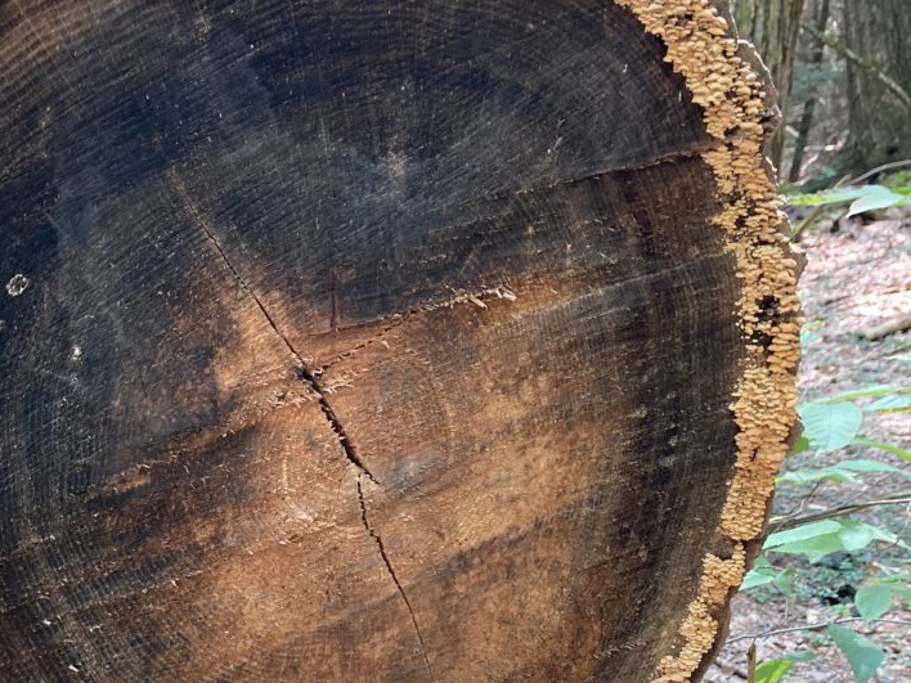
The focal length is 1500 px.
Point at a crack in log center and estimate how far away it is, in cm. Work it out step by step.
Pixel: (323, 401)
Edge pixels: (171, 174), (431, 668)
Apparent size = √((431 − 171)² + (668 − 174)²) = 558 px
Physical size ≈ 29.6 cm
Depth = focal length × physical size ÷ apparent size = 1500 × 29.6 ÷ 558 = 79.6 cm
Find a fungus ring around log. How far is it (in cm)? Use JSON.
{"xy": [232, 389], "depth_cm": 77.3}
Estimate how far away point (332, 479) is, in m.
0.804
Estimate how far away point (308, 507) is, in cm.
80.2
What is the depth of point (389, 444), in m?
0.811
